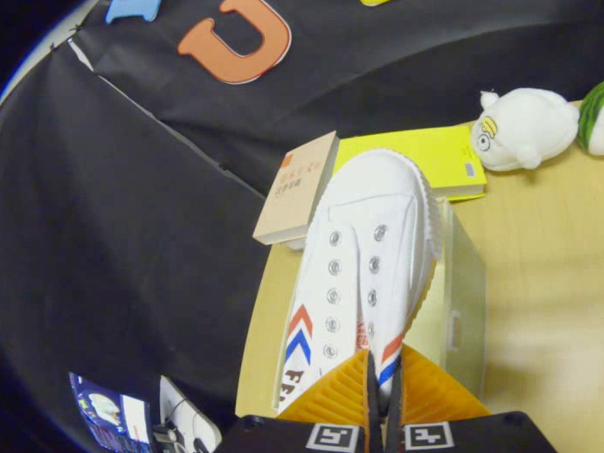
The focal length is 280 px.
camera distance the tan book located at (296, 186) minus the white plush toy located at (525, 128)	27.5 centimeters.
the light wooden table located at (583, 262) depth	21.4 centimeters.
camera depth of the storage box located at (459, 296)	21.3 centimeters.
camera range to the yellow book located at (447, 157)	41.7 centimeters.
camera-to-spot at pixel (552, 283) distance	23.8 centimeters.
